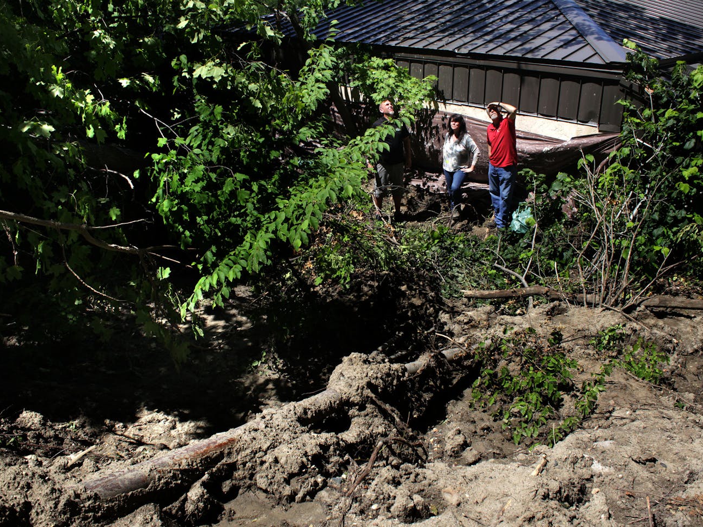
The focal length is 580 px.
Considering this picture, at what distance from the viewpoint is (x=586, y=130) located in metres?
6.86

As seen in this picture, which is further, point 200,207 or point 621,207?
point 621,207

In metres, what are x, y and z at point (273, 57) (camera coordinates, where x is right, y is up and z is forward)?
(-1.39, 3.66, 10.30)

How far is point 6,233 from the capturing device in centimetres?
347

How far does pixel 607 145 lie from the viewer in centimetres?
667

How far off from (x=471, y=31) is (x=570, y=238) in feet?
12.0

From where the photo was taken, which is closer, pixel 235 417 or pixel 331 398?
pixel 331 398

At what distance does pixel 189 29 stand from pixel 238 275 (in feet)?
6.48

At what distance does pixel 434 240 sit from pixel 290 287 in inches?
78.1

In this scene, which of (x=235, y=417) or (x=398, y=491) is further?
(x=235, y=417)

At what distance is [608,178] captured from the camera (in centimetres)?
592

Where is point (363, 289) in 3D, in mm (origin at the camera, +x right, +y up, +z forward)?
(124, -268, 6024)

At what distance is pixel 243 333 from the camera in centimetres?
602

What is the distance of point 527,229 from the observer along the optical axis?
671cm

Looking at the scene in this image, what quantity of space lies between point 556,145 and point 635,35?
183 cm

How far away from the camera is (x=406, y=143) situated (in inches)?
320

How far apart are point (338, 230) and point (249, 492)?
97.4 inches

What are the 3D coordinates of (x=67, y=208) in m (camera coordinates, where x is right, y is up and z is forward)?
(-1.79, 0.35, 3.65)

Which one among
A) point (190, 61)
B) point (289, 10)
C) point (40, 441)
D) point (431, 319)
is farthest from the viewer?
point (289, 10)

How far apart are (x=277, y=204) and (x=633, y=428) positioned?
281cm

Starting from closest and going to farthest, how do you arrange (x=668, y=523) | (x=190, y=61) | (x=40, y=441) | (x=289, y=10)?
(x=668, y=523), (x=40, y=441), (x=190, y=61), (x=289, y=10)

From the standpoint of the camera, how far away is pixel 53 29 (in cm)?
425

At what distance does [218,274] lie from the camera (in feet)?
12.6
